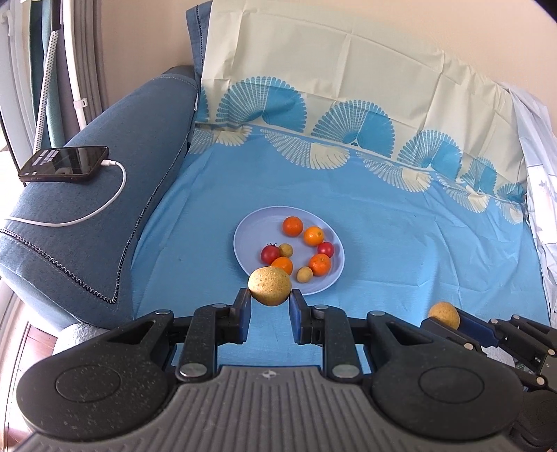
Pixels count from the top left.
The distance between the lens and the point at (x=160, y=281) is 15 in.
In terms of distance to the camera, between the point at (x=422, y=315) and the point at (x=296, y=126) the larger belongs to the point at (x=296, y=126).
The depth of the point at (x=358, y=271) is 18 in.
Of the point at (x=319, y=318) and the point at (x=156, y=272), the one in front from the camera's view is the point at (x=319, y=318).
Between the point at (x=319, y=318) and the point at (x=336, y=290), the distance is 13 in.
